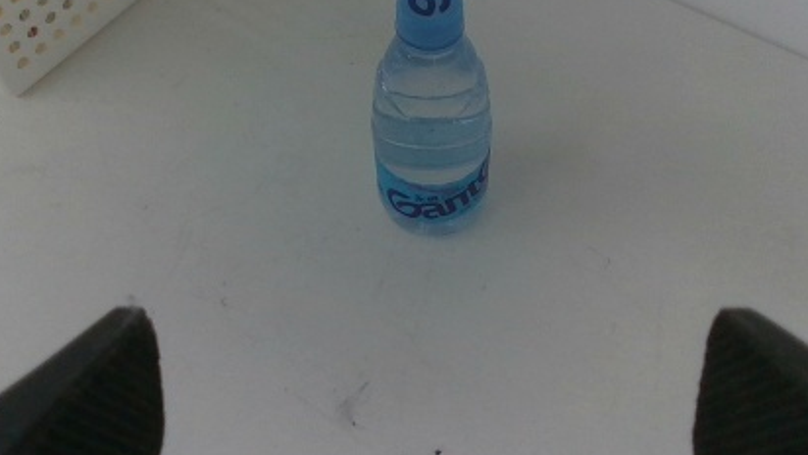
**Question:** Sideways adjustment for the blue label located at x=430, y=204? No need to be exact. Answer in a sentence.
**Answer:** The sideways correction needed to align the end effector with the blue label located at x=430, y=204 is 2 centimetres to the right.

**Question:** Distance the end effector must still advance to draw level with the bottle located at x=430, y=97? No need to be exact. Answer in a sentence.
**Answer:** The axial distance from the jaws to the bottle located at x=430, y=97 is 31 centimetres.

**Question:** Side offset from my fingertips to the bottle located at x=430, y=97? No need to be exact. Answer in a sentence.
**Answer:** In the left-right direction, the bottle located at x=430, y=97 is displaced from the claw by 2 centimetres to the right.

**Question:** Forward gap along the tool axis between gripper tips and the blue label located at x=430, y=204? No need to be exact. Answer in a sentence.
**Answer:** Measured along the approach axis, the fingertips are short of the blue label located at x=430, y=204 by 35 centimetres.

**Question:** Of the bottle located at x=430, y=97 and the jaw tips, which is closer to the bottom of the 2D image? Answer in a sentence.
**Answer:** The jaw tips are nearer the bottom of the 2D image than the bottle located at x=430, y=97.

